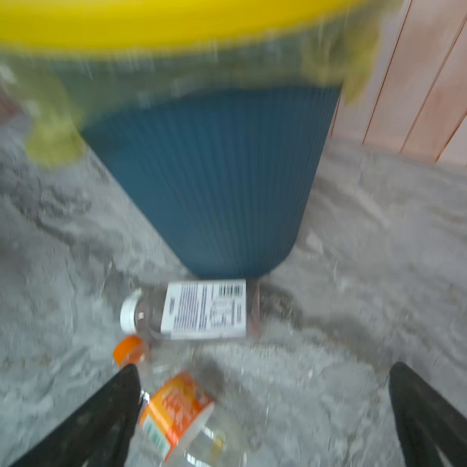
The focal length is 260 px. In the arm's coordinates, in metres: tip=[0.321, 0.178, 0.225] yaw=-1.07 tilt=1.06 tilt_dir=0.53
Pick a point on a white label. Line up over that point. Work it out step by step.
White label: at (203, 309)
Going straight down, the gripper lands at: (271, 402)
Offset right in the image ≈ -0.073 m
Offset up in the image ≈ 0.082 m
Image right, in the arm's axes = (cos(yaw), sin(yaw)) = (cos(-1.07), sin(-1.07)) = (0.480, -0.877)
Image up, in the arm's axes = (-sin(yaw), cos(yaw)) = (0.877, 0.480)
Move = offset right · image right + offset up · image up = -0.073 · (0.480, -0.877) + 0.082 · (0.877, 0.480) = (0.037, 0.103) m
New position = tip + move = (0.321, 0.178) + (0.037, 0.103) = (0.358, 0.281) m
Distance to move = √(0.037² + 0.103²) = 0.109 m
Lined up to begin with (within 0.02 m)? 0.109 ≥ 0.02, so no
